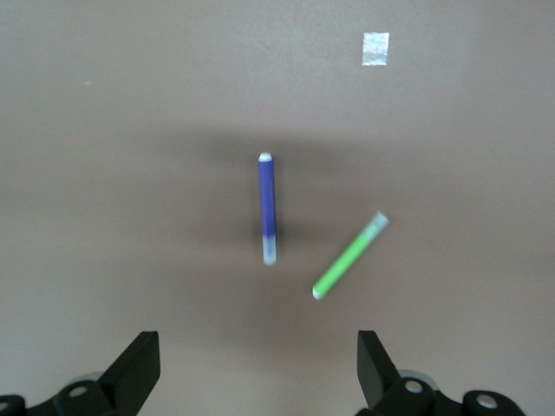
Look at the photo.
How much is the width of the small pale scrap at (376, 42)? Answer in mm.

Probably around 24 millimeters.

